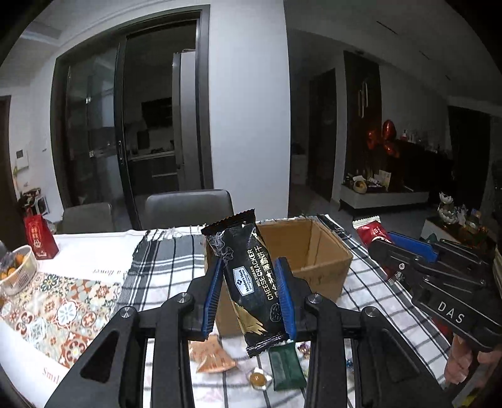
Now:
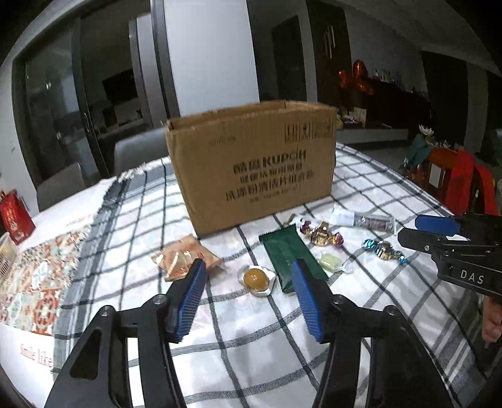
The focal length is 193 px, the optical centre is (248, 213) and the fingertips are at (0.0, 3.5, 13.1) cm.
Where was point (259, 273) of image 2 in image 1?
[260, 376]
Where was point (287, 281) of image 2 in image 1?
[278, 382]
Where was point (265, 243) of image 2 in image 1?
[270, 353]
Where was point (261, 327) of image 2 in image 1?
out of view
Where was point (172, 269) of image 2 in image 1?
[202, 365]
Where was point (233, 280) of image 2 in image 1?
[242, 375]
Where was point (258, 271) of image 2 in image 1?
[260, 375]
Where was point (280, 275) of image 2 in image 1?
[274, 378]
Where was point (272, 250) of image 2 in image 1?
[273, 360]
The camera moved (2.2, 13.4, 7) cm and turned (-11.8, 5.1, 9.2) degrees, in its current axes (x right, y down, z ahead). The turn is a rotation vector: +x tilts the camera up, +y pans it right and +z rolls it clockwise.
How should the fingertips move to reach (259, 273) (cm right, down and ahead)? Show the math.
Match in image 1: (260, 376)
Lens distortion: too large to triangulate
Depth by eye ≈ 19.7 cm
Right of the camera ≈ 1.1 cm
Down from the camera ≈ 6.3 cm
Offset = (right, down, depth) - fingertips = (1.1, 6.3, 19.7) - (0.0, 3.5, 13.1) = (1.1, 2.8, 6.6) cm
Between the fingers? no
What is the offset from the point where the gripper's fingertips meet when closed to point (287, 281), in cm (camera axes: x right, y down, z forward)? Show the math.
Match in image 1: (278, 382)
Lens distortion: too large to triangulate
Depth by eye ≈ 19.3 cm
Right of the camera ≈ 4.1 cm
Down from the camera ≈ 7.2 cm
Offset = (right, down, depth) - fingertips = (4.1, 7.2, 19.3) - (0.0, 3.5, 13.1) = (4.1, 3.7, 6.2) cm
Between the fingers? no
